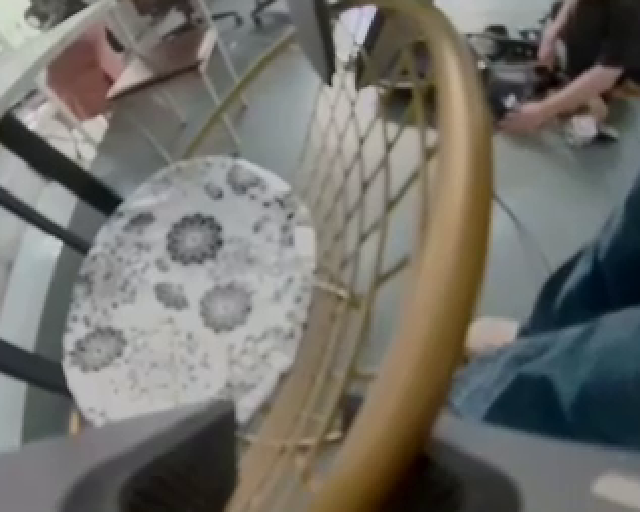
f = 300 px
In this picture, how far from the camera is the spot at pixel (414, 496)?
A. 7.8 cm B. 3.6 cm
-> A
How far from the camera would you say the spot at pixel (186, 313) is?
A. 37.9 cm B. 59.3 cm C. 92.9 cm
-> A
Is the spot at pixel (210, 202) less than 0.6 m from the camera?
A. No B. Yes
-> B
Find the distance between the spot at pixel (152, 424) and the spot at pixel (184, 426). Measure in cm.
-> 1.0 cm
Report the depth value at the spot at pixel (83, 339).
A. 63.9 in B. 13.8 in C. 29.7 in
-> B
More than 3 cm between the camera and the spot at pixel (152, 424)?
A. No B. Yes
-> B
